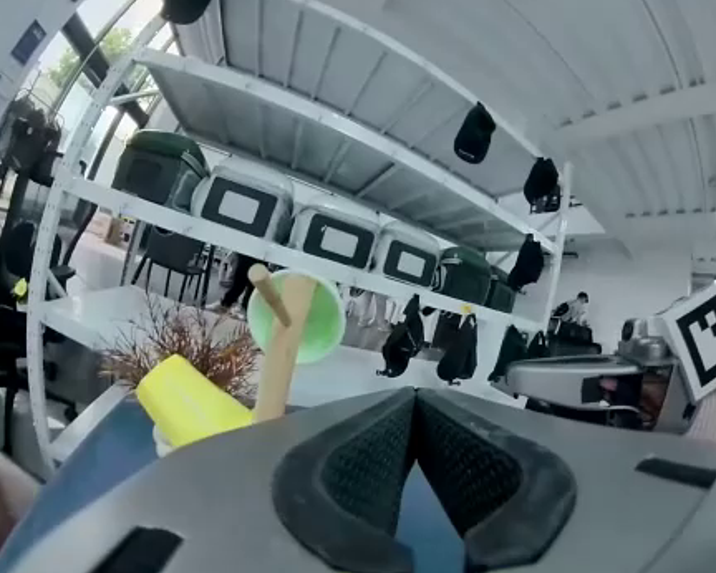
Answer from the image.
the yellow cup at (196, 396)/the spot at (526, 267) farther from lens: The spot at (526, 267)
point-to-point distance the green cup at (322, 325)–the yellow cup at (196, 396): 10.5 centimetres
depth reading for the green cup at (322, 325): 19.4 centimetres
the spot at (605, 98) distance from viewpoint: 101.4 centimetres
